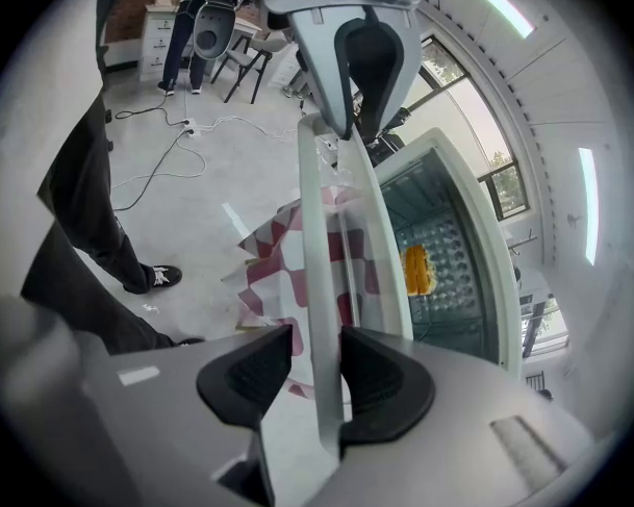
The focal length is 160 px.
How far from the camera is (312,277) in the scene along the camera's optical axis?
0.342 ft

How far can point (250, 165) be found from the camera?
1.106m

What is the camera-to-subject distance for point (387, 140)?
179.3cm

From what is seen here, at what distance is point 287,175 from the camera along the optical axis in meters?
1.335

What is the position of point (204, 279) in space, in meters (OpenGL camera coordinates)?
(-0.614, -0.148, -0.742)

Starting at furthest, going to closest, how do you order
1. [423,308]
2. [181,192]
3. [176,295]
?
[181,192], [176,295], [423,308]

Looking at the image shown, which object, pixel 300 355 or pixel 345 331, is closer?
pixel 345 331

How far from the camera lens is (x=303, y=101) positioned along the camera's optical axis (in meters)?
1.996

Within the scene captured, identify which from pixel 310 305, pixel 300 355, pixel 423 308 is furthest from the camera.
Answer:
pixel 423 308

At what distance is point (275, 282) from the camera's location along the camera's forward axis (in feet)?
0.801

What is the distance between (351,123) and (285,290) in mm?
228

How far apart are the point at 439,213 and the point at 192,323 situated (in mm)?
1128

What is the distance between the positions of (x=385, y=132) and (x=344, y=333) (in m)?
2.741

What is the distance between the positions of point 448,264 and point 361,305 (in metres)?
0.276

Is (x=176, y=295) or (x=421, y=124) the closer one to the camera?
(x=176, y=295)

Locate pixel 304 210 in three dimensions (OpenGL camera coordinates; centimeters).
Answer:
(-0.9, 3.2, -11.3)

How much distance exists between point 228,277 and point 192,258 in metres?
0.639

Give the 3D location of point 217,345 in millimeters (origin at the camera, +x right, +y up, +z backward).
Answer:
(-45, -42, -58)

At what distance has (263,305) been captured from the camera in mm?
272

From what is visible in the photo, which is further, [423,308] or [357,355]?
[423,308]

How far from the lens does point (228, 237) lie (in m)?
0.881

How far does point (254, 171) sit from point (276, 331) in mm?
1339

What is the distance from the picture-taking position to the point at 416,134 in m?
2.084
